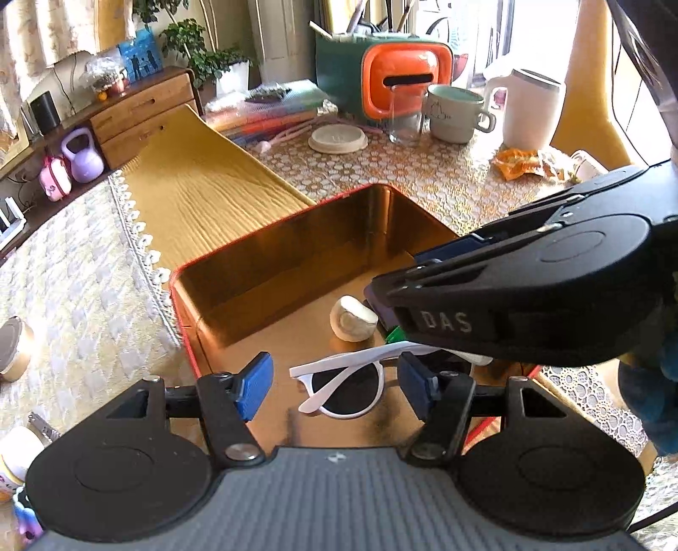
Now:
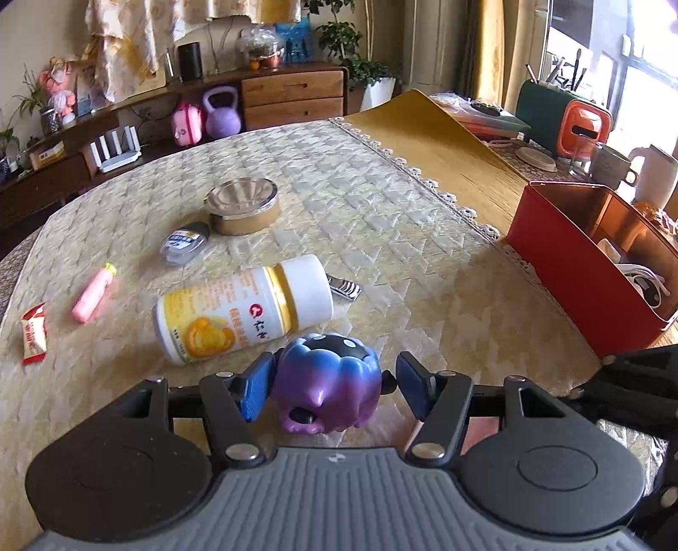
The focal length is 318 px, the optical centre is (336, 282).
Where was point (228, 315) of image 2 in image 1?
out of view
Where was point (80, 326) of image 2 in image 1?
out of view
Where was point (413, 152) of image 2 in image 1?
[161, 204]
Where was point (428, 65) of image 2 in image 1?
[279, 38]
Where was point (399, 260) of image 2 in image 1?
[92, 394]
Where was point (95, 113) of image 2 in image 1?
out of view
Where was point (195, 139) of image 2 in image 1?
[65, 191]
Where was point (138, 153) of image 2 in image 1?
[23, 220]
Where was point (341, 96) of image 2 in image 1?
[193, 98]
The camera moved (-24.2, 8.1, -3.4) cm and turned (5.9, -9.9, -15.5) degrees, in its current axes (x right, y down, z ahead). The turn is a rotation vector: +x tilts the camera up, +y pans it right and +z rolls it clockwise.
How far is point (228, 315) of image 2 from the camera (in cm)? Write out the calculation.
Match in image 1: out of view, so can't triangulate
Depth ~ 16.6 cm
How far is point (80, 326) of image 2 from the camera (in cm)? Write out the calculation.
Match in image 1: out of view, so can't triangulate
Depth ~ 20.0 cm
